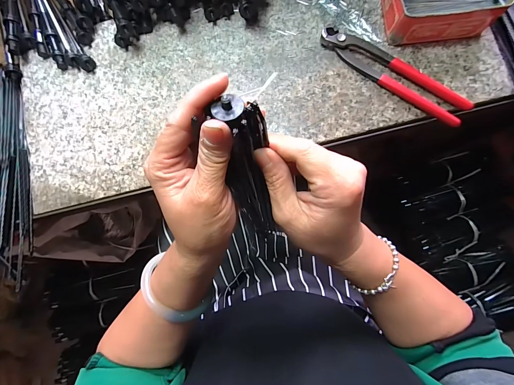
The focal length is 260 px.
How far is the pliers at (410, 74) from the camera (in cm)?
32.7
